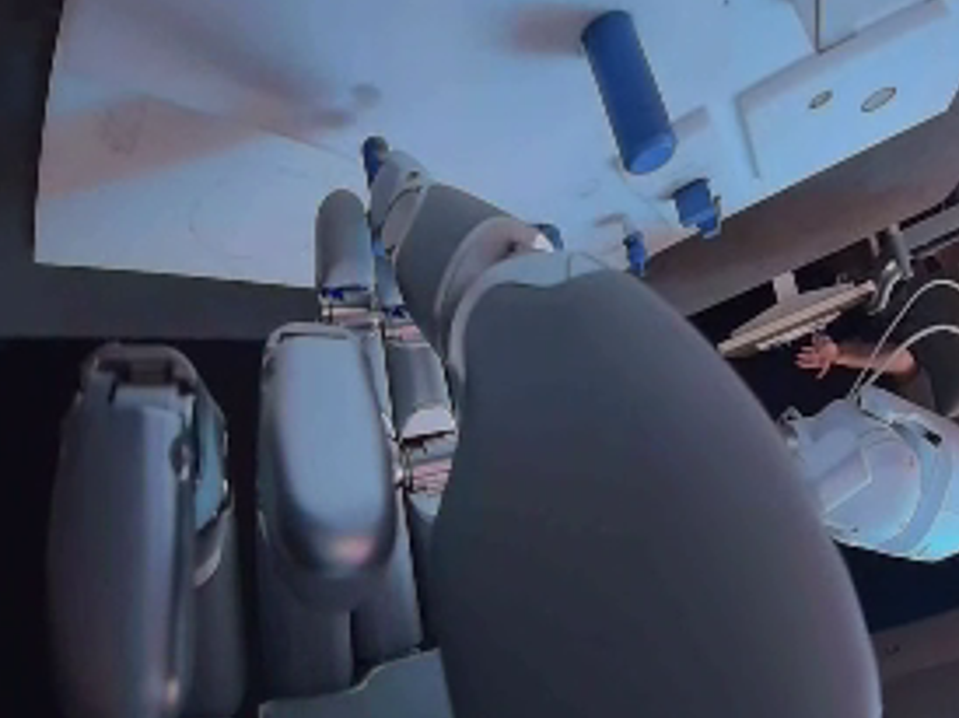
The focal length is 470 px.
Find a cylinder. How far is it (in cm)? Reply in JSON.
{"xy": [631, 96], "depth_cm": 11.7}
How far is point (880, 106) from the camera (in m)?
0.205
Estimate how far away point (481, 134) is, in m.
0.174
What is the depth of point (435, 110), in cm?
15.5
